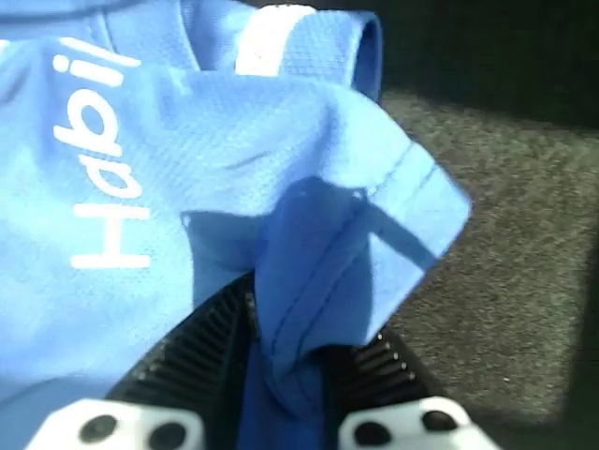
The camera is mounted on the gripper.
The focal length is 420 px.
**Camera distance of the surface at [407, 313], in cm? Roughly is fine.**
16 cm.

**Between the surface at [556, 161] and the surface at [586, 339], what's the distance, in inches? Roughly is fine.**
3 in.

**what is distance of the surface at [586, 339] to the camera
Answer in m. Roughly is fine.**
0.17 m.

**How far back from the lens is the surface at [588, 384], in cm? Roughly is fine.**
18 cm.

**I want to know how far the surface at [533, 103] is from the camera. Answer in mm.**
150 mm.

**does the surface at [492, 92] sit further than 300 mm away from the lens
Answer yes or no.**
No.

